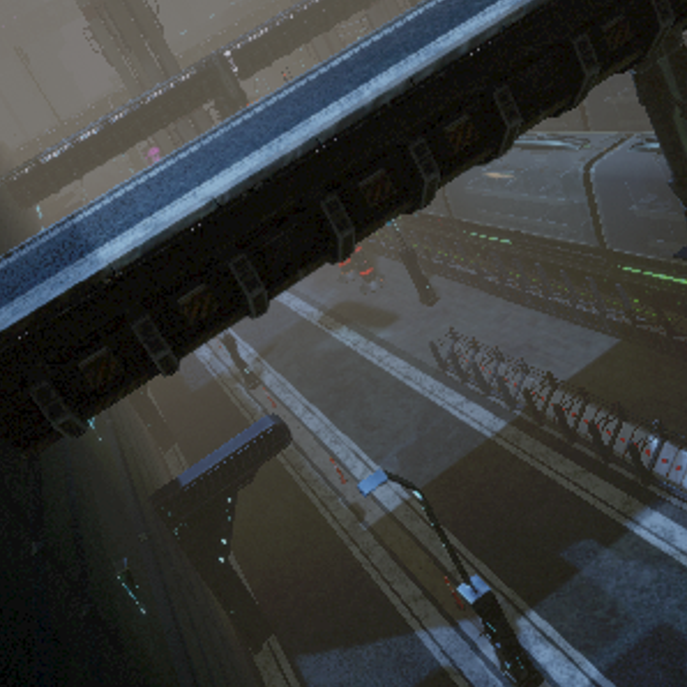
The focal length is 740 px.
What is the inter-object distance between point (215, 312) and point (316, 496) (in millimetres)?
15314

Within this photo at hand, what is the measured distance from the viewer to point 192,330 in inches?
351

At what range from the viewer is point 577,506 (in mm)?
19025

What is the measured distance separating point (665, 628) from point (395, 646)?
5.49 meters

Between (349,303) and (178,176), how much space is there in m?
24.4

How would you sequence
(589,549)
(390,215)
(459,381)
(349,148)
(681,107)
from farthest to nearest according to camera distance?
(459,381), (589,549), (681,107), (390,215), (349,148)

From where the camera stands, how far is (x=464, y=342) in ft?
88.4

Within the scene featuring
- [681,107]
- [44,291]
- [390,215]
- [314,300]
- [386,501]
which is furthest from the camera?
[314,300]

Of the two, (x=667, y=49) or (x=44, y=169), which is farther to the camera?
(x=44, y=169)

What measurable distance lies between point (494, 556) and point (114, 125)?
2693 centimetres

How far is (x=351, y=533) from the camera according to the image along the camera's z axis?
21.5 meters

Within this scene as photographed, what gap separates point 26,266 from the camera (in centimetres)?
919

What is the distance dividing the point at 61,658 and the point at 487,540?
1434cm

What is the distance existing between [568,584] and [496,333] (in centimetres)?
1066

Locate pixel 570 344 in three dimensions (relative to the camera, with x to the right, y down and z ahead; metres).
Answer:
(6.81, -0.16, 24.23)

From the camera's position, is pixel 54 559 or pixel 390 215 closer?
pixel 54 559

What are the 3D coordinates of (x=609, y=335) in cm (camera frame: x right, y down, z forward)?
(780, -44, 2374)

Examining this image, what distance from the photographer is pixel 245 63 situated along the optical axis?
36853 mm

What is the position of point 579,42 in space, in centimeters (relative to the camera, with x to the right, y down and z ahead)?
(302, -394, 966)

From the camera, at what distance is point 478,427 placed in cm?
2287

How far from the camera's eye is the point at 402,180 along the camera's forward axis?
9.28 metres

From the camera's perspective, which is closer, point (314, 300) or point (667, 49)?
point (667, 49)

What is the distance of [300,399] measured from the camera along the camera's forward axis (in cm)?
2864
